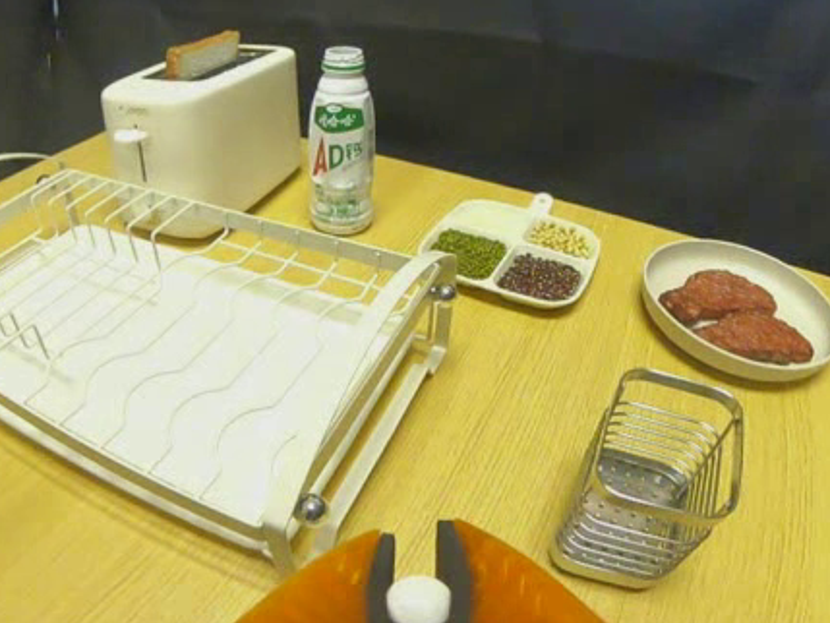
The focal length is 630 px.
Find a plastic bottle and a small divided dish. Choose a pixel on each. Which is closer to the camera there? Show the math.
Plastic bottle: pixel (343, 97), depth ≈ 52.2 cm
Small divided dish: pixel (540, 242), depth ≈ 60.4 cm
Comparison: 52.2 < 60.4
Closer to the camera: plastic bottle
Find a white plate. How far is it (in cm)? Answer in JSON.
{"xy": [687, 256], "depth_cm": 59.7}
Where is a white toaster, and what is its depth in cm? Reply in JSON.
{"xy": [206, 136], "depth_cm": 50.6}
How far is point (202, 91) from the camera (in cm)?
48.8
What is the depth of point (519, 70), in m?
0.74
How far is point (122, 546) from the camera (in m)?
0.30
